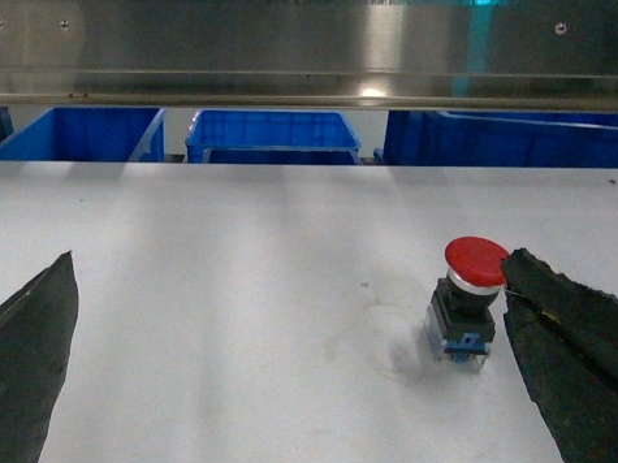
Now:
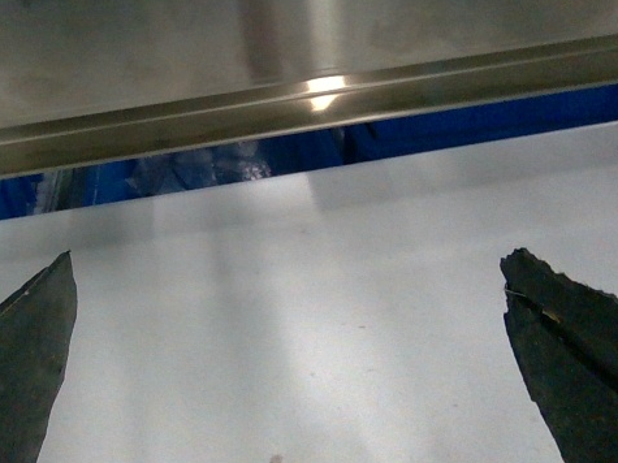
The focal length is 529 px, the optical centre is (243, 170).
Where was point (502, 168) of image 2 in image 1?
[526, 180]
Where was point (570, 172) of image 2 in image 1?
[574, 188]
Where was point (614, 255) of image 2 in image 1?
[600, 229]
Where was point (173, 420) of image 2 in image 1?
[300, 259]
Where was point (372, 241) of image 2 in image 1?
[433, 201]
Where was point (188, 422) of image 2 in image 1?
[309, 261]
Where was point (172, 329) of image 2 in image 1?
[298, 223]
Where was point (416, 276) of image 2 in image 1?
[462, 220]
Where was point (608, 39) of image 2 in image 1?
[589, 85]
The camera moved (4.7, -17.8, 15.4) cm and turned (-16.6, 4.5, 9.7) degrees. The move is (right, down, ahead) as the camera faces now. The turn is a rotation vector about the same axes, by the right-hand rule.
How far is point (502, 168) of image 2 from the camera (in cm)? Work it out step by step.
Same point in image 1: (526, 180)
Lens distortion: small
Without the rotation = (526, 180) rotated by (16.6, -4.5, -9.7) degrees = (472, -20)
Disparity in y = -20 - 168 = -188 px
Pixels from centre = -20 - 170 = -190 px
Depth = (focal length * move down - pixels from centre * move ahead) / disparity = (529 * (-17.8) - (-190) * 15.4) / (-188) = (-9416.2 - (-2926)) / (-188) = -6490.2 / (-188) = 34.5 cm
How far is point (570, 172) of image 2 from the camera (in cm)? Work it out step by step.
Same point in image 1: (574, 188)
Lens distortion: small
Without the rotation = (574, 188) rotated by (16.6, -4.5, -9.7) degrees = (518, -19)
Disparity in y = -19 - 172 = -191 px
Pixels from centre = -19 - 170 = -189 px
Depth = (focal length * move down - pixels from centre * move ahead) / disparity = (529 * (-17.8) - (-189) * 15.4) / (-191) = (-9416.2 - (-2910.6)) / (-191) = -6505.6 / (-191) = 34.1 cm
